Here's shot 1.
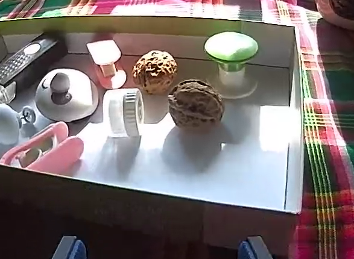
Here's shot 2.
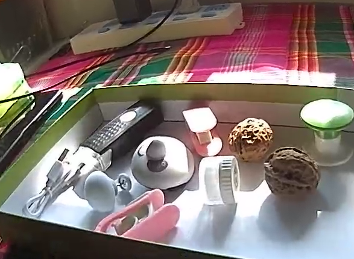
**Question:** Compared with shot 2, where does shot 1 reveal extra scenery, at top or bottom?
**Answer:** Bottom.

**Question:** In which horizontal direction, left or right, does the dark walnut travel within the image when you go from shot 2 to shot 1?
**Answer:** Left.

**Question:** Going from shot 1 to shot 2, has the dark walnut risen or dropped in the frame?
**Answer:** Dropped.

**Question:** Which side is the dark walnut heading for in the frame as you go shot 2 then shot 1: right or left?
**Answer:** Left.

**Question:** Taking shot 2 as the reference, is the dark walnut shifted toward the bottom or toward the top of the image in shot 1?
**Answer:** Toward the top.

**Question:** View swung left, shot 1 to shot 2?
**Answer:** Yes.

